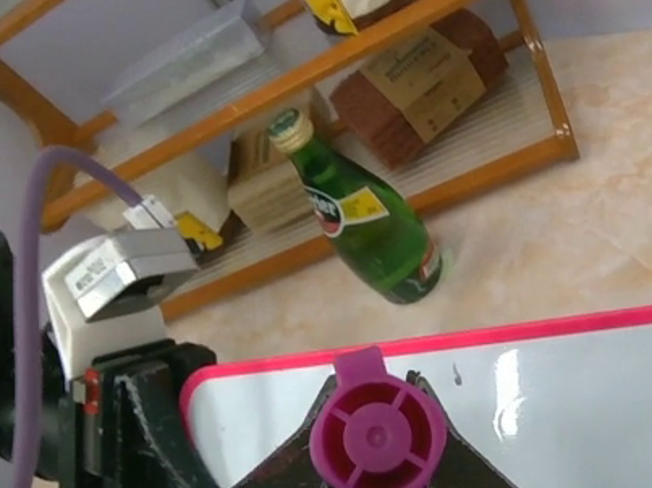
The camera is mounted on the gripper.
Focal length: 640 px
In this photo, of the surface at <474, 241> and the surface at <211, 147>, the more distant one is the surface at <211, 147>.
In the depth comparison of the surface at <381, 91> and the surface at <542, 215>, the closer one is the surface at <542, 215>.
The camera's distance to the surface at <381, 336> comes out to 52.4cm.
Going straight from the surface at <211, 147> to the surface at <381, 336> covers 27.4cm.
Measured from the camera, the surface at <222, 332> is 64.8cm away.
